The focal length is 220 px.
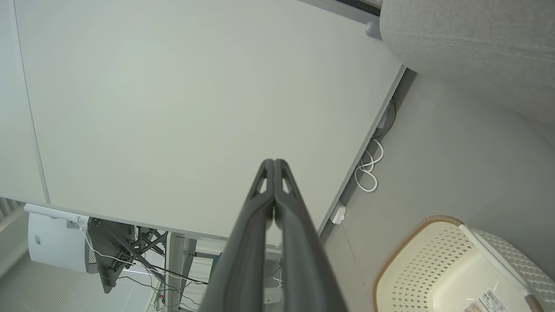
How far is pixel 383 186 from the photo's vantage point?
0.760 meters

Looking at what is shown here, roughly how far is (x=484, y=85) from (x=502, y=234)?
355mm

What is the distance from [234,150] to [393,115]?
59.9 cm

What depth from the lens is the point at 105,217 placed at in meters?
0.886

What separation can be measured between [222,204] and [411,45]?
2.685ft

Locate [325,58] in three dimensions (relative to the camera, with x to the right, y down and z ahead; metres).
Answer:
(0.147, -0.299, 0.650)

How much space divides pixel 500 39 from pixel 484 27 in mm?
19

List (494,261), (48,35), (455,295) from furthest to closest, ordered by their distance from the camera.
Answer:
(48,35) > (455,295) > (494,261)

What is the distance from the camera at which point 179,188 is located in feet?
2.769

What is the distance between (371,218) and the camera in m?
0.789

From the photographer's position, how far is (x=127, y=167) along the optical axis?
784 mm

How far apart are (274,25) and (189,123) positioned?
407 millimetres

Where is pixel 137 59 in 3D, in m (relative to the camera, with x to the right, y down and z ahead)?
(-0.414, -0.285, 0.615)

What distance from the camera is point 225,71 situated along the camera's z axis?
2.126 ft

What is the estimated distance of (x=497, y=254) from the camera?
273mm

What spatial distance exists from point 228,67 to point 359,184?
0.685m

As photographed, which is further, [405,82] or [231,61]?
[405,82]

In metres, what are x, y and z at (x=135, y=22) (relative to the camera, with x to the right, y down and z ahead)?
(-0.394, -0.370, 0.570)

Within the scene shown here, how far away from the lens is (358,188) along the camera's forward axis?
2.996 feet

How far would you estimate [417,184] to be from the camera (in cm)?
62.1

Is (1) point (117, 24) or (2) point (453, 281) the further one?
(1) point (117, 24)

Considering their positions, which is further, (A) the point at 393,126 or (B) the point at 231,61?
(A) the point at 393,126

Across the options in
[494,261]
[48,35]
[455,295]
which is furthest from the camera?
[48,35]
